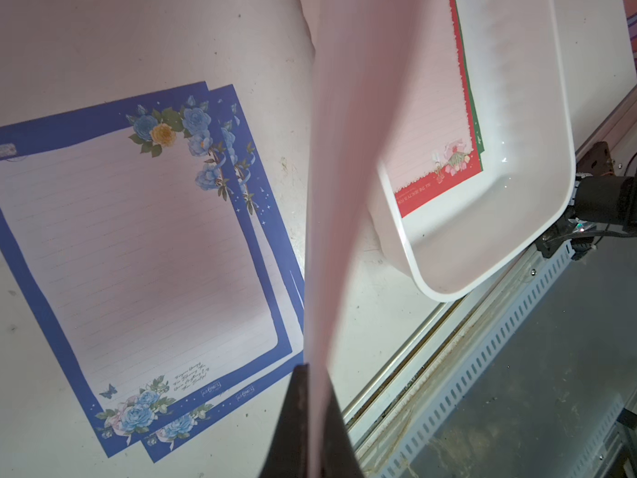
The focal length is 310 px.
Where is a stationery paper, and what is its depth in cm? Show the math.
Location: (123, 198)
Edge pixels: (87, 108), (205, 417)
Apparent size = √((205 - 87)² + (417 - 108)²) = 331 px
True size ≈ 26.0 cm
Depth = focal length · true size / apparent size = 310 · 26.0 / 331 = 24.4 cm
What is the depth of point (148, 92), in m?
0.237
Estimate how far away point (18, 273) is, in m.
0.216
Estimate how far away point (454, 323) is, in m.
0.392
